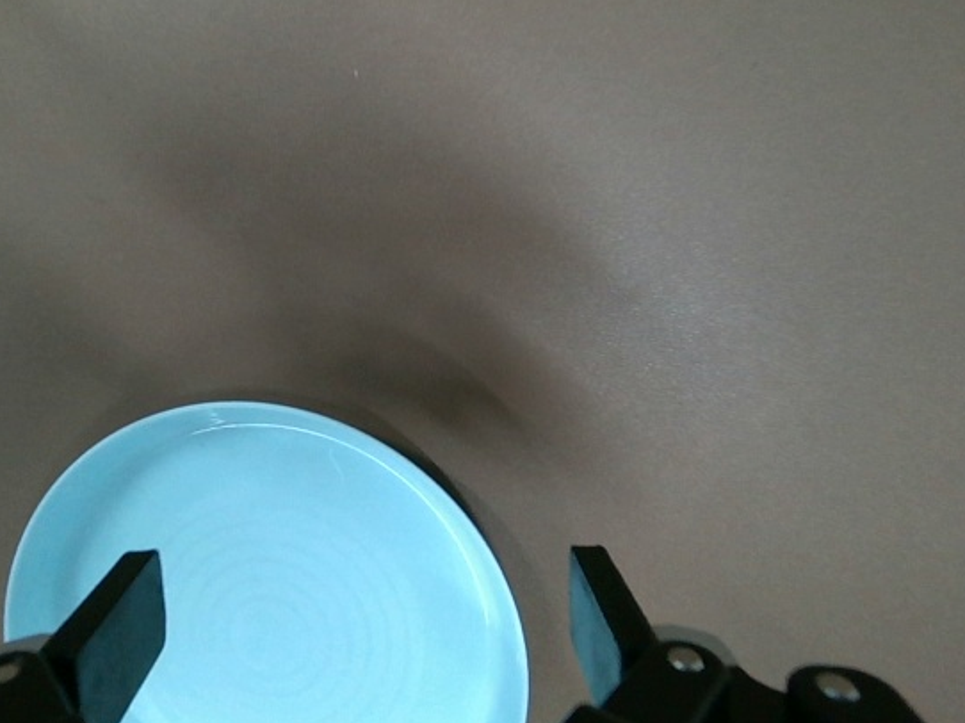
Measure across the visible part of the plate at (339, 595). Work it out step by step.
Physical span ≈ 16.7 cm
Edge pixels: (13, 568), (499, 568)
Apparent span = 499 − 13 = 486 px
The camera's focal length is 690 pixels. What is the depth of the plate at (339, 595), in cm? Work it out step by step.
Distance from the camera = focal length × physical span / apparent span = 690 × 16.7 / 486 = 23.7 cm
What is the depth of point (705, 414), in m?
0.220
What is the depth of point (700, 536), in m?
0.224
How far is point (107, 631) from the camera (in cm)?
12.2
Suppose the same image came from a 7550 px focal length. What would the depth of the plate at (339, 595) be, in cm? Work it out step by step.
Distance from the camera = focal length × physical span / apparent span = 7550 × 16.7 / 486 = 259.4 cm
